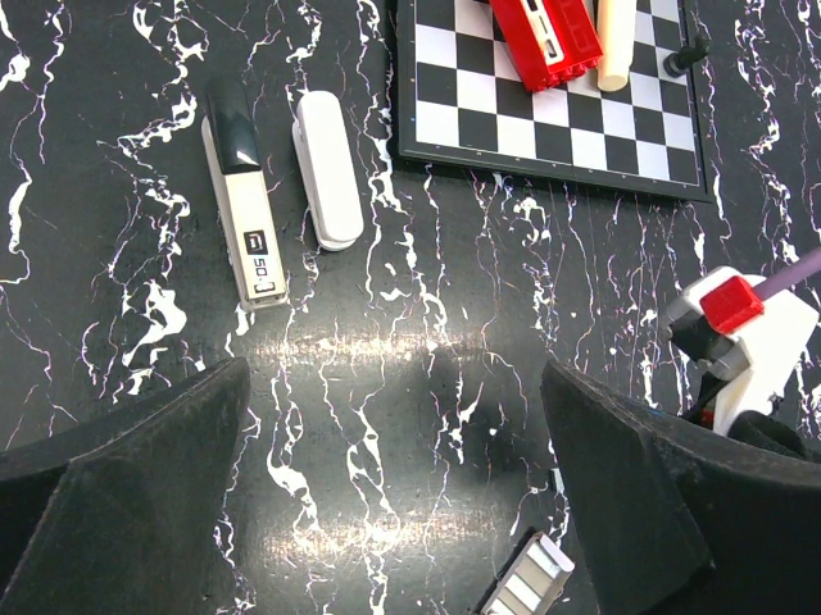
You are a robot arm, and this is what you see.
How much space is there between your fingertips and the white rounded stick? Measure in cm. Tell me briefly.

About 41.8 cm.

